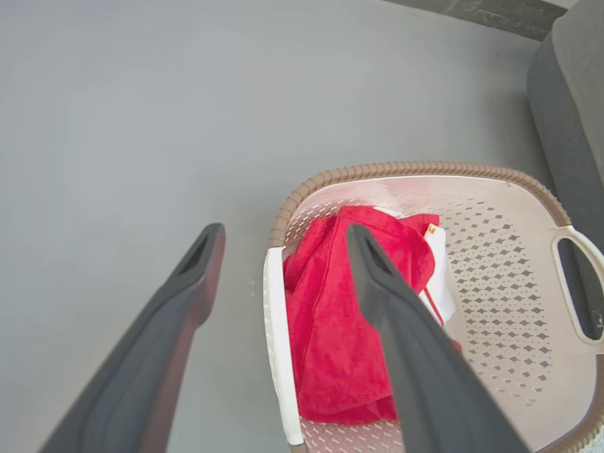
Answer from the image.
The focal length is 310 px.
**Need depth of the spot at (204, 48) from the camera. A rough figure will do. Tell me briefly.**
The camera sees the spot at (204, 48) at a depth of 15 inches.

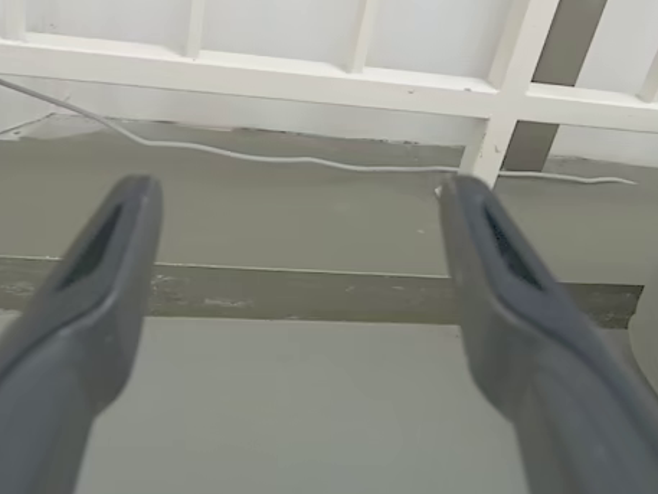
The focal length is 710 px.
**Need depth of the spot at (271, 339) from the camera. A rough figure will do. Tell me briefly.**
The camera sees the spot at (271, 339) at a depth of 32 inches.

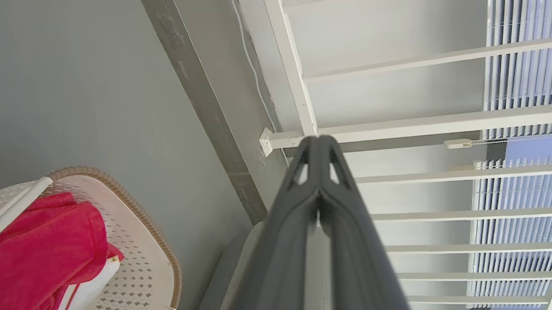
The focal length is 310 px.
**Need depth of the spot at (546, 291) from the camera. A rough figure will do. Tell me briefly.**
The camera sees the spot at (546, 291) at a depth of 45 inches.

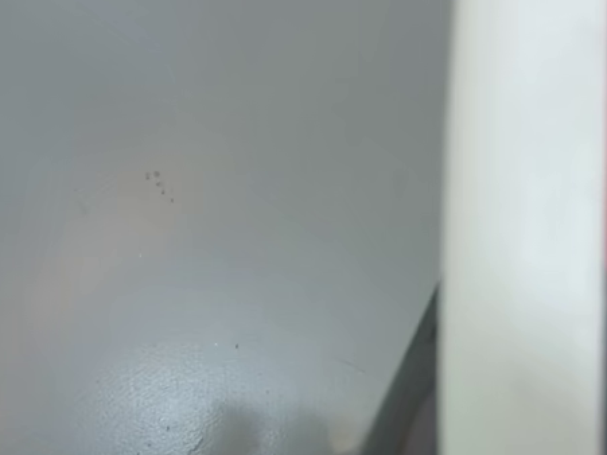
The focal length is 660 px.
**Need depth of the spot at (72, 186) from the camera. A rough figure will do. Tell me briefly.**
The camera sees the spot at (72, 186) at a depth of 15 inches.

